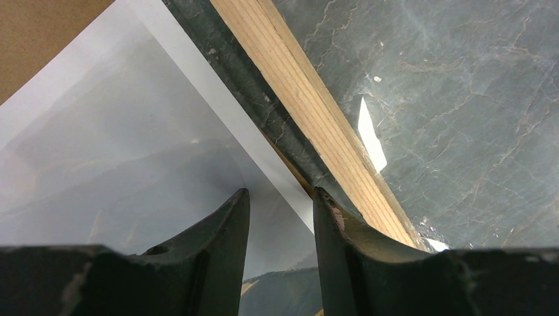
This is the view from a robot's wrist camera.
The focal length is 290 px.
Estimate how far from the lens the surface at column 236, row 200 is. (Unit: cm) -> About 12.1 cm
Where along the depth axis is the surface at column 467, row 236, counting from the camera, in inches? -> About 6.8 in
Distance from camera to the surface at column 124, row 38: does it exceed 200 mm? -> No
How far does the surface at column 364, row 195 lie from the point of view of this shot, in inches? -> About 6.0 in
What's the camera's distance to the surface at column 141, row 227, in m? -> About 0.160 m
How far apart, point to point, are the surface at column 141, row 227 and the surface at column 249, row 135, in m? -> About 0.083 m
